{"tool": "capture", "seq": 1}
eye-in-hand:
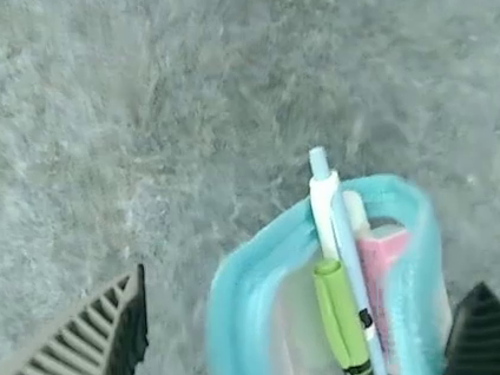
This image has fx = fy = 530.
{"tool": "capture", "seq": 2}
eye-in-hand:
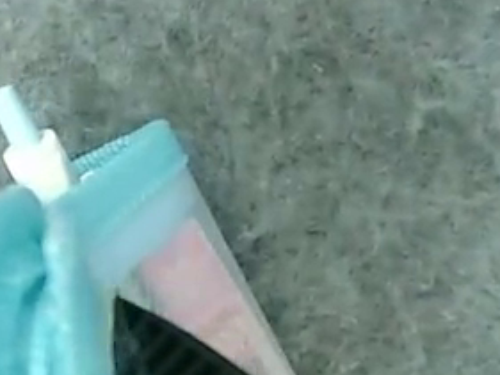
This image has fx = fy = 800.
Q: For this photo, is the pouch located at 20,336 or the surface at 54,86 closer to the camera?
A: The pouch located at 20,336
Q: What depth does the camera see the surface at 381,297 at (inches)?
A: 6.9 inches
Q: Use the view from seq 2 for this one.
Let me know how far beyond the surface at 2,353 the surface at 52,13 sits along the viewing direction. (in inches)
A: 2.4 inches
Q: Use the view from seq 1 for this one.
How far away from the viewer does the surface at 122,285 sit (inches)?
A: 4.7 inches
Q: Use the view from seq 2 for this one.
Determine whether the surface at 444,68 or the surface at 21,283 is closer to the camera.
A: The surface at 21,283
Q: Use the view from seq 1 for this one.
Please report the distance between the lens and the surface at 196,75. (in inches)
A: 7.9 inches
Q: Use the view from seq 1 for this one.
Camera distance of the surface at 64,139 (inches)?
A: 7.7 inches
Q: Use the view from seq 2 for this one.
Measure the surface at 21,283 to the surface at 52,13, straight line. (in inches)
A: 2.9 inches
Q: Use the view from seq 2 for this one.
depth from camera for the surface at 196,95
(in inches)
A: 6.4 inches
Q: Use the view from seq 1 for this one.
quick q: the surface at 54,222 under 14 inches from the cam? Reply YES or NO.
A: YES
